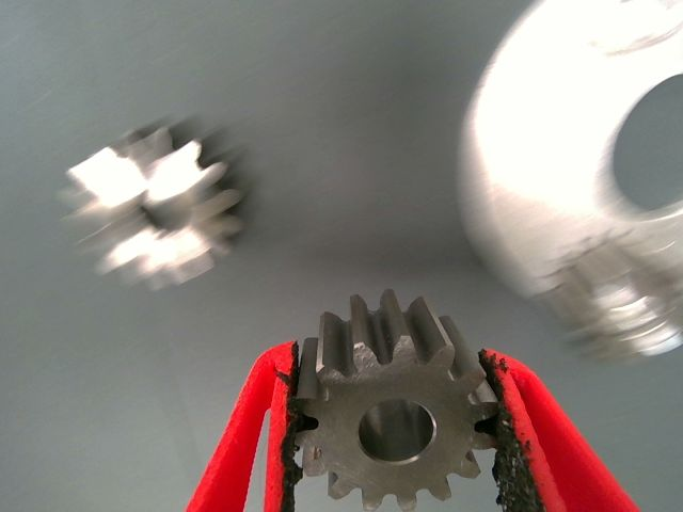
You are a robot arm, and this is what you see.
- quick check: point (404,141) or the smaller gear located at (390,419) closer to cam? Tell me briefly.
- Going with the smaller gear located at (390,419).
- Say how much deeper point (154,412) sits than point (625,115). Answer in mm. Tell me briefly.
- Roughly 69 mm farther from the camera.
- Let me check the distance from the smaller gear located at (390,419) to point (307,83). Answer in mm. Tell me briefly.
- Approximately 113 mm.
